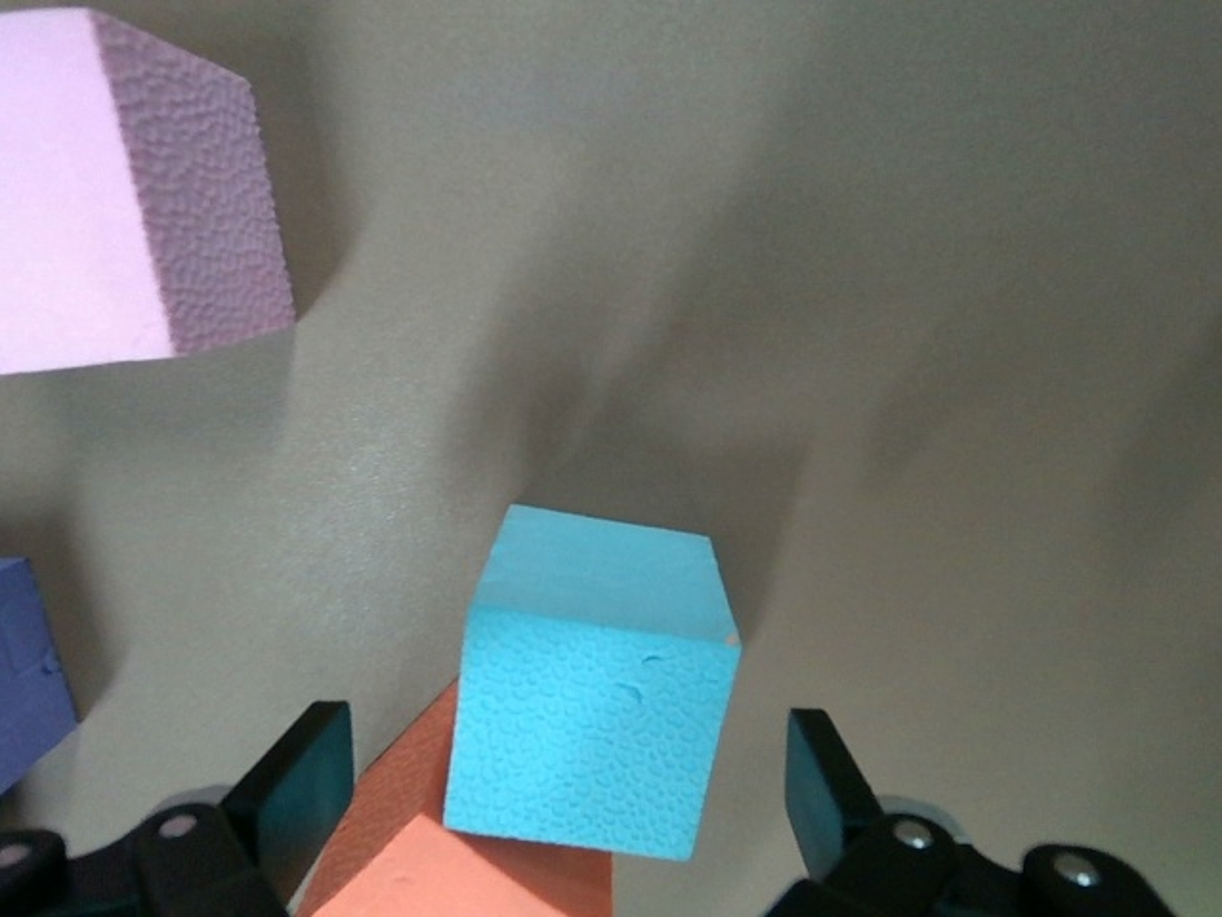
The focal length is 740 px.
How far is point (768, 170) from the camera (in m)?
0.188
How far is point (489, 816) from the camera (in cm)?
17.0
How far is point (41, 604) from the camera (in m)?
0.221
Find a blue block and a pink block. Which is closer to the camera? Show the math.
Blue block: pixel (600, 648), depth ≈ 15.8 cm
Pink block: pixel (142, 253), depth ≈ 13.7 cm
Compare the depths: 13.7 < 15.8
Answer: pink block
